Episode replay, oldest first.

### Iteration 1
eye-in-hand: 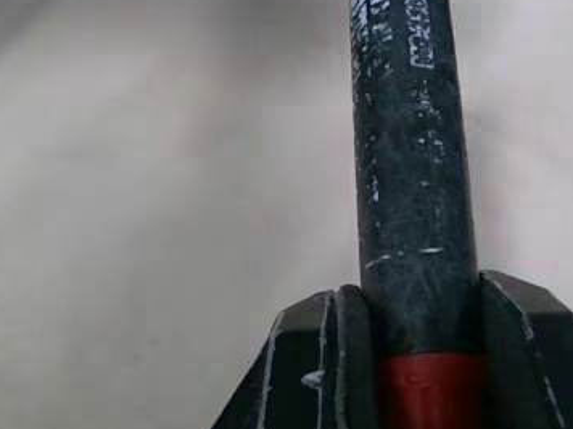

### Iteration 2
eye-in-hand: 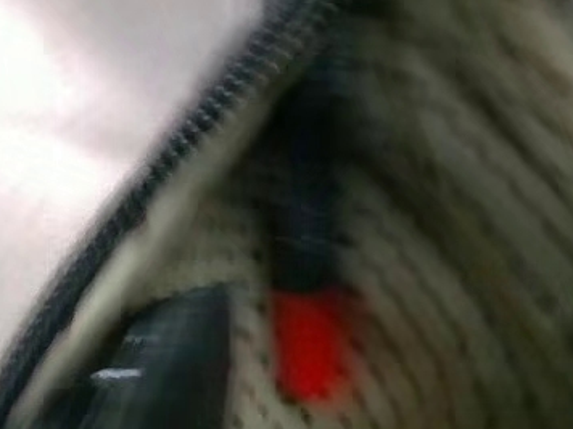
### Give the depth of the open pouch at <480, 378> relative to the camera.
0.112 m.

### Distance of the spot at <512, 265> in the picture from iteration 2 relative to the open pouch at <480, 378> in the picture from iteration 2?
0.024 m.


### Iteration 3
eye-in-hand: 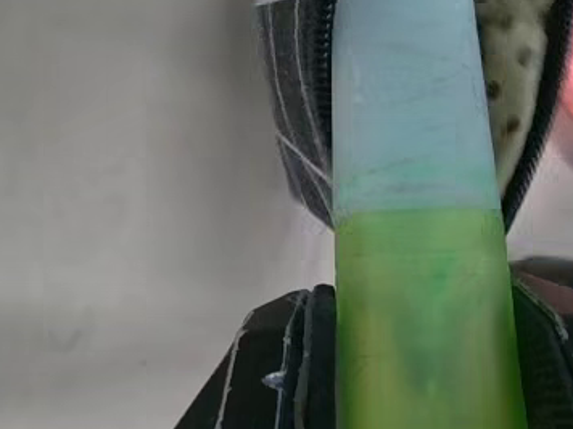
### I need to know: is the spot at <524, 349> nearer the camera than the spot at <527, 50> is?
Yes.


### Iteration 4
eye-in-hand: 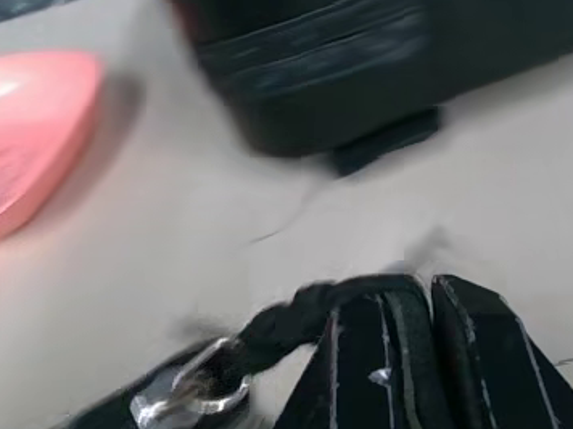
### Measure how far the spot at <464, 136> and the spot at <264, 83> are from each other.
0.105 m.

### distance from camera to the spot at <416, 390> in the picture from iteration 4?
0.071 m.

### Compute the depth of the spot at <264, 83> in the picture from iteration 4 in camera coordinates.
0.267 m.

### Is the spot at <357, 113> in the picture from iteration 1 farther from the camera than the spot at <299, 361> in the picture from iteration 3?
Yes.

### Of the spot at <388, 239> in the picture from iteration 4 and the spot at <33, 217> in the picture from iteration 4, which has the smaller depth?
The spot at <388, 239> in the picture from iteration 4.

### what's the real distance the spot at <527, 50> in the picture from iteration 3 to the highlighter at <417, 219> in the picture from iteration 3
0.057 m.

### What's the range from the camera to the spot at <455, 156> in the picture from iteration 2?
0.099 m.

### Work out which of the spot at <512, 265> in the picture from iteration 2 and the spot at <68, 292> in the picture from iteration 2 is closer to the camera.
The spot at <68, 292> in the picture from iteration 2.

